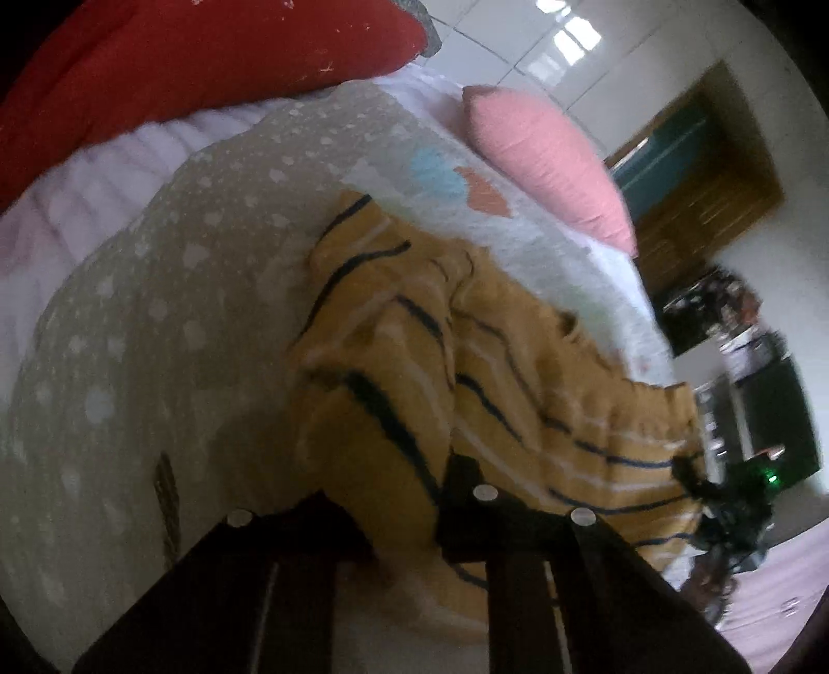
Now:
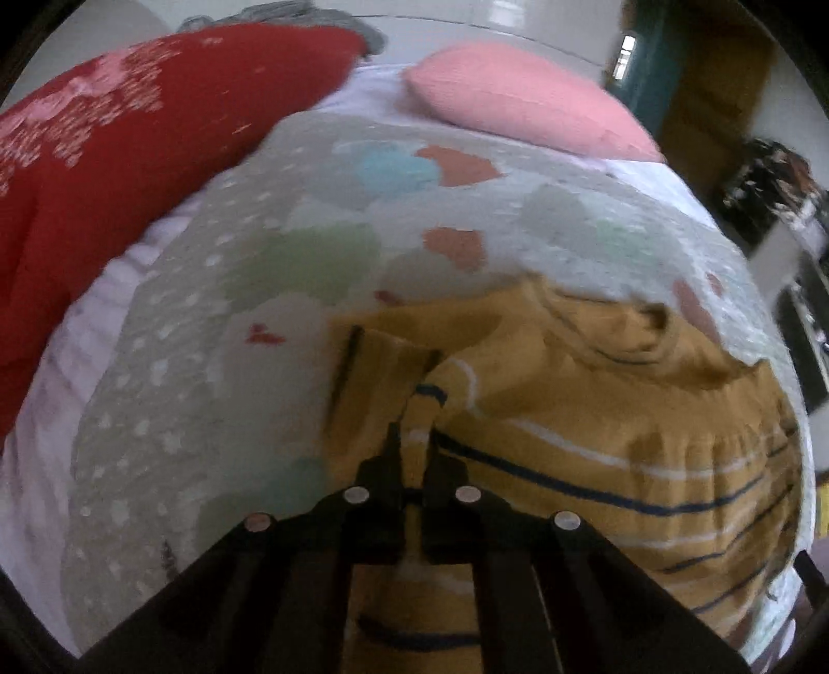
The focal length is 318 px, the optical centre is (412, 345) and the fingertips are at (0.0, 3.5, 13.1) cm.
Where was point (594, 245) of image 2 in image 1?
[564, 301]
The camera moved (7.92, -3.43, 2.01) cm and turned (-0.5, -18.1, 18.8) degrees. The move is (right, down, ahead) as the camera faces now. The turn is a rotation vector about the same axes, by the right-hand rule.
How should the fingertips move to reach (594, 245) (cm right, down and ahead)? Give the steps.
Match in image 1: (564, 301)
Lens distortion: too large to triangulate
Depth by eye ≈ 26.8 cm
Right of the camera ≈ 18.1 cm
Down from the camera ≈ -10.0 cm
From the fingertips = (right, down, depth) − fingertips = (18.1, -10.0, 26.8) − (0.0, 3.5, 13.1) = (18.1, -13.5, 13.7) cm
Would the fingertips close on that exact spot? no
